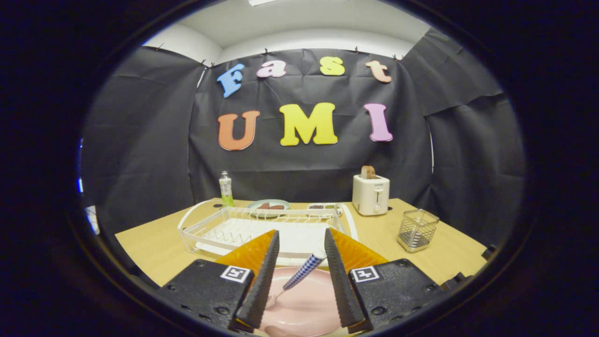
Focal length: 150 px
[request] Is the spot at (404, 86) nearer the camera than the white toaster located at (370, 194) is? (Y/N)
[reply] N
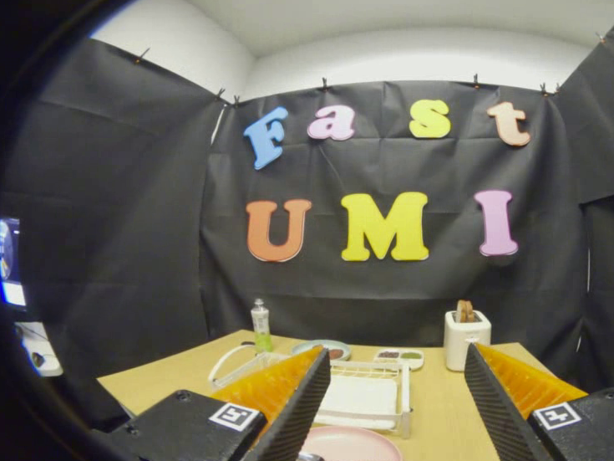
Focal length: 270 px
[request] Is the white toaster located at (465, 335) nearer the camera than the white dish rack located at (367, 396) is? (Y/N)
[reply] N
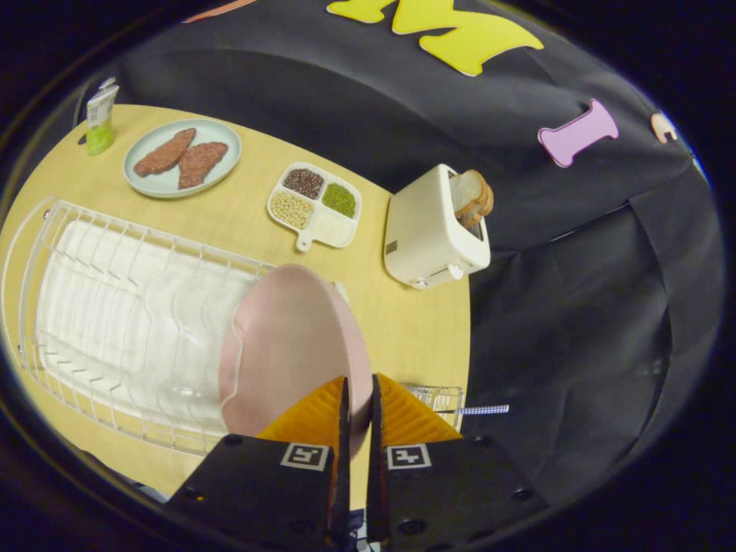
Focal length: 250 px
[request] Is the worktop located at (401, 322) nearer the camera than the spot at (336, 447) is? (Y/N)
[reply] N
